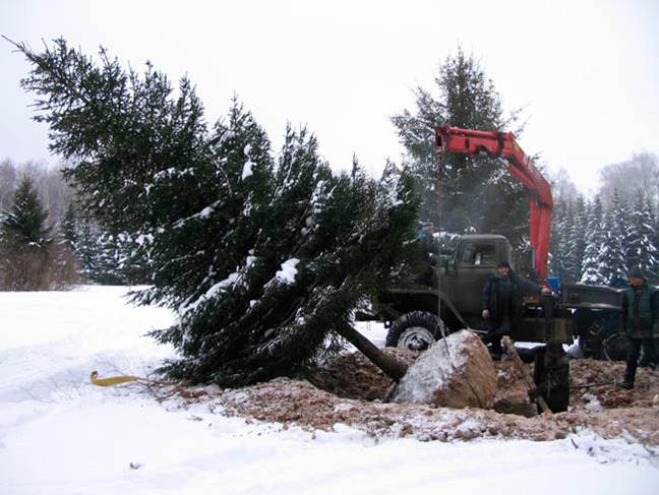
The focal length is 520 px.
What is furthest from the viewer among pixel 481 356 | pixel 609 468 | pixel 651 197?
pixel 651 197

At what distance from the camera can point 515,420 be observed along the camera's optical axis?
3.89m

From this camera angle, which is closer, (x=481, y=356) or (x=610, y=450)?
(x=610, y=450)

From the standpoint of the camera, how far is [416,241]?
20.9 ft

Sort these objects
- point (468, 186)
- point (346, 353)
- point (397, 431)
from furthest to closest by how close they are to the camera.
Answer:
1. point (468, 186)
2. point (346, 353)
3. point (397, 431)

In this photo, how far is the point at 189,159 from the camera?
19.2 ft

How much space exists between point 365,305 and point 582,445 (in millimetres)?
3183

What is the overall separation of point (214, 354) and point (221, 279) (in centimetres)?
84

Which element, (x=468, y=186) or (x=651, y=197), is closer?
(x=468, y=186)

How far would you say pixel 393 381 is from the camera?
21.9ft

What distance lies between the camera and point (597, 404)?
6.13 m

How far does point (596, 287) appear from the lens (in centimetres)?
845

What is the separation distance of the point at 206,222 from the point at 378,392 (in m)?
2.94

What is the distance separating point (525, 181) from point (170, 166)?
663 centimetres

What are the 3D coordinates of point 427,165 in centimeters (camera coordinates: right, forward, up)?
(280, 1498, 235)

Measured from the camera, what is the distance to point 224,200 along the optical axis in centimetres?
584

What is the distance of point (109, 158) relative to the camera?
19.3 feet

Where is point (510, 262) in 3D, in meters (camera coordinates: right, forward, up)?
(2.95, 8.57, -0.25)

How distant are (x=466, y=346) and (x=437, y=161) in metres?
9.85

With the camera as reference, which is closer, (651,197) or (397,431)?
(397,431)

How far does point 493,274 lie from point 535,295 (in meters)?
0.82

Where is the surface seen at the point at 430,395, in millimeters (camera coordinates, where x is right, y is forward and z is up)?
(993, 5145, -1457)

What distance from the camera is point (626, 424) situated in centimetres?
369
